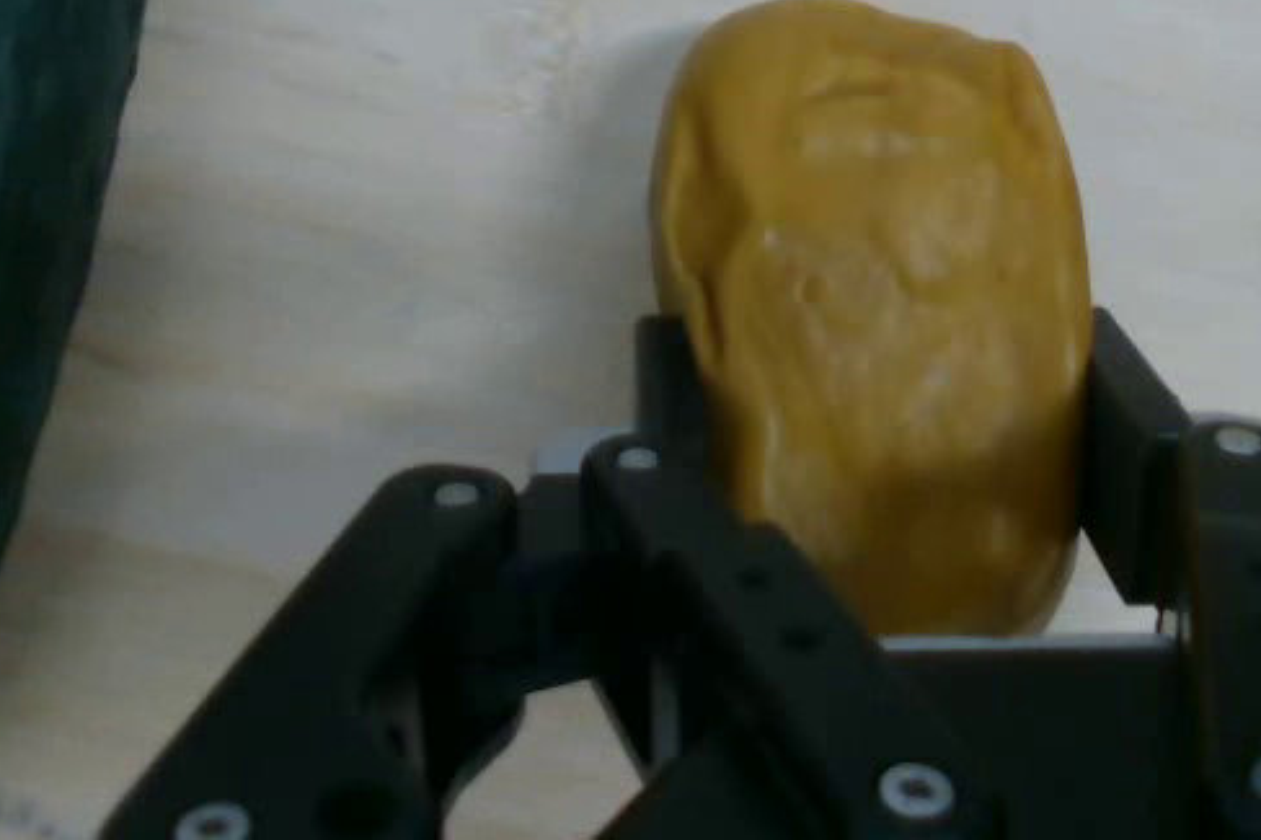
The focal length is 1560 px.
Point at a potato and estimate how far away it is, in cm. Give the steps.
Location: (879, 301)
Edge pixels: (680, 316), (1091, 316)
Span in the image = 1091 − 680 = 411 px
Actual span ≈ 4.6 cm
Depth = focal length × actual span ÷ span in the image = 1560 × 4.6 ÷ 411 = 17.5 cm
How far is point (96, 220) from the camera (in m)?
0.204
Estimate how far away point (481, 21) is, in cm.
21.7
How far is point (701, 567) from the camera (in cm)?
12.1
